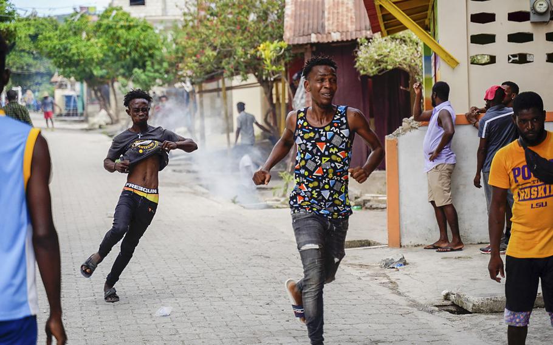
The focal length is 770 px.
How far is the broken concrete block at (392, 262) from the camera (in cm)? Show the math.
Endpoints: (379, 265), (406, 260)
Actual span ≈ 29.3 cm
Span in pixels = sqrt((406 - 379)^2 + (265 - 260)^2) = 27 px
Distance = focal length * actual span / span in pixels = 770 * 29.3 / 27 = 835.6 cm
